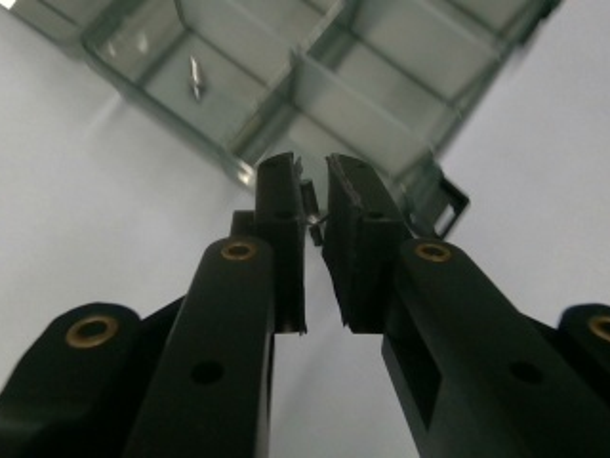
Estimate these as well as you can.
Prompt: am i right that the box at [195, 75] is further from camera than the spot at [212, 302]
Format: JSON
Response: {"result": true}

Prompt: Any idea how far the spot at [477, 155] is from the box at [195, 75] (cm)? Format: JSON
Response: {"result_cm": 14.0}

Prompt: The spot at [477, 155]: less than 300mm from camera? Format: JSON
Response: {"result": true}

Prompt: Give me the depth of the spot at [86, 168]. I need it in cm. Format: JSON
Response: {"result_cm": 17.9}

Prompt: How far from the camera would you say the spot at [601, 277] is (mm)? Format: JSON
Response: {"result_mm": 201}

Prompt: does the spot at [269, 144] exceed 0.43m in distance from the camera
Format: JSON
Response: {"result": false}

